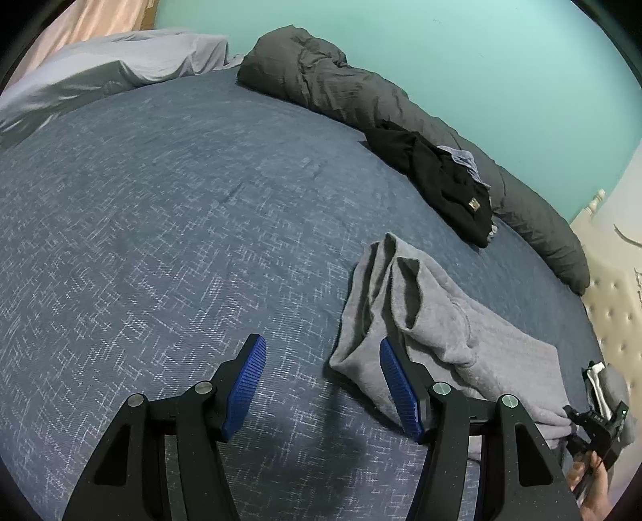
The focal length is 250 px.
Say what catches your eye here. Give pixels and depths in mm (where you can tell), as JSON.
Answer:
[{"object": "rolled dark duvet", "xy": [321, 76], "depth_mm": 529}, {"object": "grey garment", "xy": [441, 321]}, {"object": "blue bed", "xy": [161, 241], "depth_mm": 184}]

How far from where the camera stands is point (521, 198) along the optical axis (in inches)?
26.57

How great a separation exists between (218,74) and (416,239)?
2.841 ft

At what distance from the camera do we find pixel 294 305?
0.675ft

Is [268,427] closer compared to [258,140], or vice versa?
[268,427]

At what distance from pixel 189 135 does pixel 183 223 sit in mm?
220

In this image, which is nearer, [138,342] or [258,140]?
[138,342]

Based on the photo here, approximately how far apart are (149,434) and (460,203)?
594mm

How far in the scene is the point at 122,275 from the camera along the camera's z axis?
15.0cm

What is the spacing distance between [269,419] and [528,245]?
3.404 ft

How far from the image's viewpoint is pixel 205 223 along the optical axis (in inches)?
8.62

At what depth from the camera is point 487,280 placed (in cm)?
40.4

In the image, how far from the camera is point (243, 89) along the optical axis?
1.826 feet

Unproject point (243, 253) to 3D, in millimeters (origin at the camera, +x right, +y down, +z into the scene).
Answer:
(-71, -18, 217)

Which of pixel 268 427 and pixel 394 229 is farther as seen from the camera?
pixel 394 229

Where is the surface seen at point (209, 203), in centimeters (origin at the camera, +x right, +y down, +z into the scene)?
(-12.1, -7.5, 23.9)

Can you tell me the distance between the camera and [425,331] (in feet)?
0.586

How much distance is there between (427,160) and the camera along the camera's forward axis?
509 millimetres
